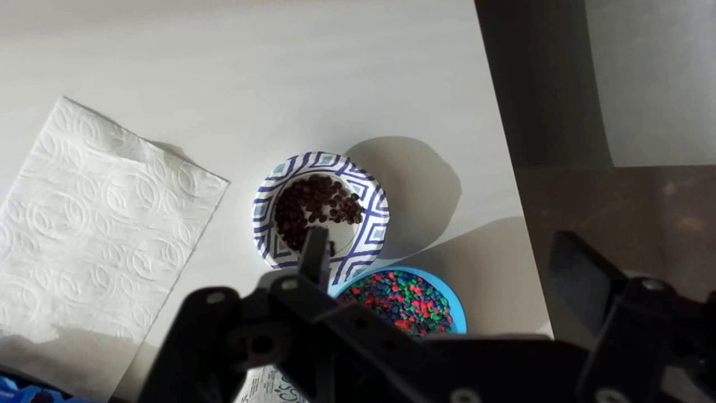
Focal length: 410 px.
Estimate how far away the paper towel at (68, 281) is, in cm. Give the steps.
Physical size ≈ 28.0 cm
Edges: (21, 370), (144, 140)
Apparent size = √((144 - 21)² + (370 - 140)²) = 261 px
Distance from the camera = focal length · physical size / apparent size = 410 · 28.0 / 261 = 44.0 cm
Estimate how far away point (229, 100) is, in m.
0.440
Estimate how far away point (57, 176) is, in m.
0.418
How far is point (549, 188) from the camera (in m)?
1.475
